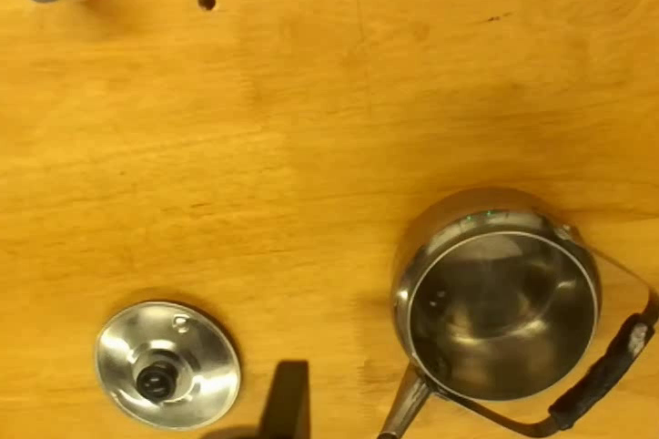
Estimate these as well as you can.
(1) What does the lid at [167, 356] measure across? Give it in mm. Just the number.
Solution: 92
